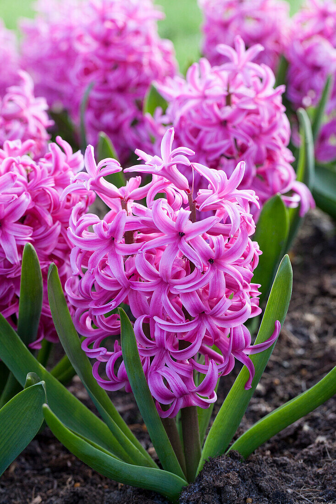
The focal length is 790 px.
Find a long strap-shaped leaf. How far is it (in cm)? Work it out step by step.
Pixel: (259, 361)
Edge pixels: (200, 468), (289, 260)
Apparent size = √((289 − 200)² + (468 − 260)²) = 226 px
Real size ≈ 11.4 cm
Depth = focal length × real size ÷ apparent size = 790 × 11.4 ÷ 226 = 39.8 cm
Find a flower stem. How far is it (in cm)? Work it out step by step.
Pixel: (190, 440)
Edge pixels: (190, 406), (192, 480)
Apparent size = √((192 − 190)² + (480 − 406)²) = 74 px
Real size ≈ 3.8 cm
Depth = focal length × real size ÷ apparent size = 790 × 3.8 ÷ 74 = 40.6 cm
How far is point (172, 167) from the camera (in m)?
0.362
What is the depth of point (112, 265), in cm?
36.1
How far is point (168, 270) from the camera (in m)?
0.352
